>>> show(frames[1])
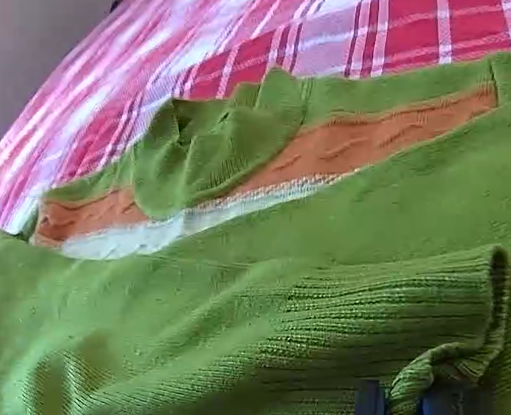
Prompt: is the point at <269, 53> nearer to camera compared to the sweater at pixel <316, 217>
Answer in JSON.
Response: {"value": false}

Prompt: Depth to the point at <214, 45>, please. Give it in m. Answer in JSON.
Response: {"value_m": 0.434}

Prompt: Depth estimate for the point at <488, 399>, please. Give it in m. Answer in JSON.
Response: {"value_m": 0.097}

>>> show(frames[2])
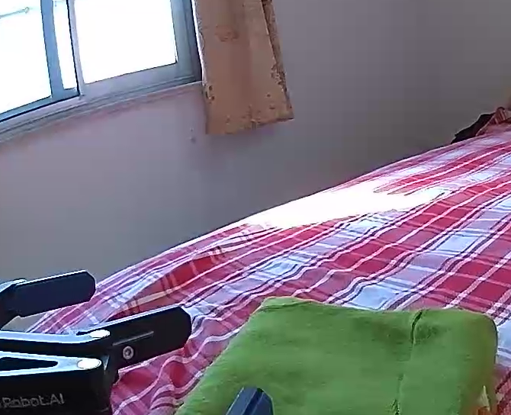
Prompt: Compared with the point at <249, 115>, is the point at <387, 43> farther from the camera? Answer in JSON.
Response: {"value": true}

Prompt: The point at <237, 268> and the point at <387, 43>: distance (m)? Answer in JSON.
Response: {"value_m": 1.803}

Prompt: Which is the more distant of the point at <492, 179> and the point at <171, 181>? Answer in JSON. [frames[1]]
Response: {"value": "point at <171, 181>"}

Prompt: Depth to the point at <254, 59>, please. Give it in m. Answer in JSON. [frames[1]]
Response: {"value_m": 0.349}

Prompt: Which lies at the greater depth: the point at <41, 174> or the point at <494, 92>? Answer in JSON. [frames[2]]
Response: {"value": "point at <494, 92>"}

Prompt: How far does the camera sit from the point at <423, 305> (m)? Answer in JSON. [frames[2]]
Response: {"value_m": 0.432}

